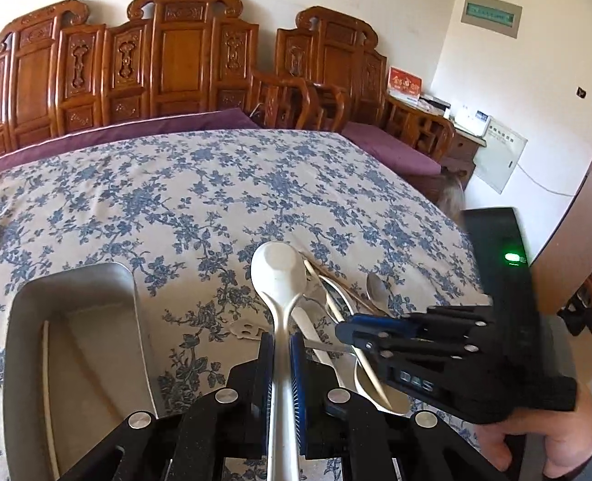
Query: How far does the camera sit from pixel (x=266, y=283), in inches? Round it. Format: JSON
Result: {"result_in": 6}
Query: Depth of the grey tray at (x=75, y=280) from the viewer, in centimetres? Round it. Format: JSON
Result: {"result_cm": 19}
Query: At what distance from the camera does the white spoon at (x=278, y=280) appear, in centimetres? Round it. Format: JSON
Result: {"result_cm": 16}
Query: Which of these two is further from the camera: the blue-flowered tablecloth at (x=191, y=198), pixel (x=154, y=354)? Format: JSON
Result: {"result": "blue-flowered tablecloth at (x=191, y=198)"}
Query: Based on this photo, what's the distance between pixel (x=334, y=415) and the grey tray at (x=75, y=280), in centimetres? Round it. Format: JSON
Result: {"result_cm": 24}
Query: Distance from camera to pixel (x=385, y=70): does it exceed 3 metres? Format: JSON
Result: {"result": false}
